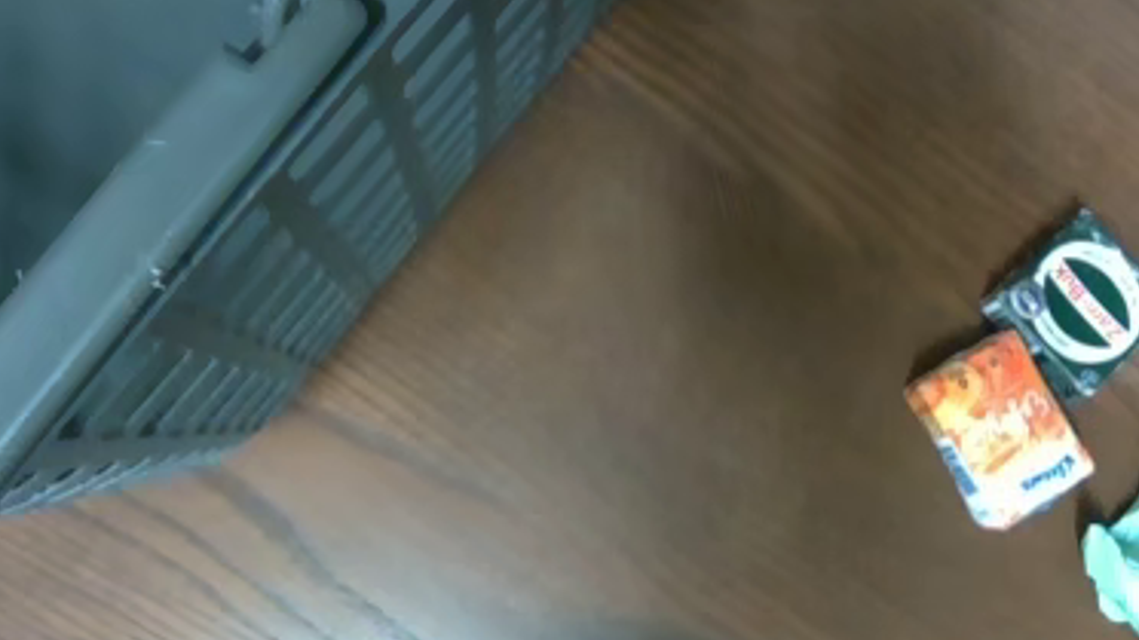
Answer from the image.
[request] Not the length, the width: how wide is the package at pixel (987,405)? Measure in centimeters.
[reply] Approx. 5.4cm.
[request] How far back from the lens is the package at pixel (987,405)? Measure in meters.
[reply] Approx. 0.430m.
